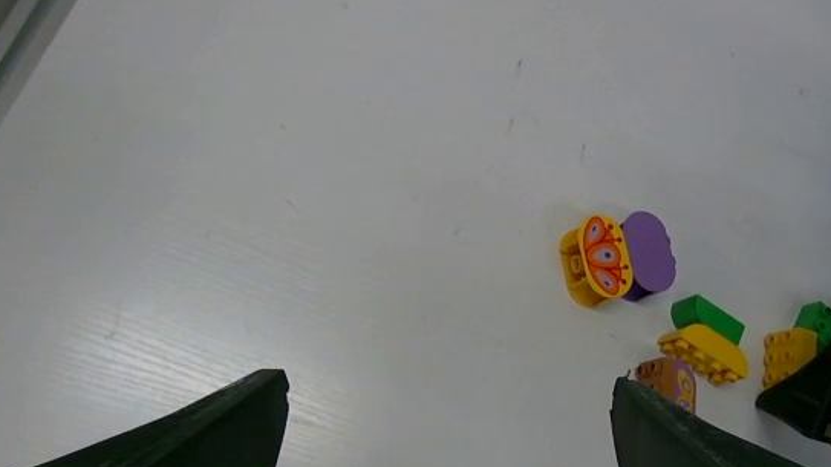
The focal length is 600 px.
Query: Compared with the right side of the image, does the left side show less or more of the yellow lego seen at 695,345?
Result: Less
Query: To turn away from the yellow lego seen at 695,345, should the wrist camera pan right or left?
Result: Left
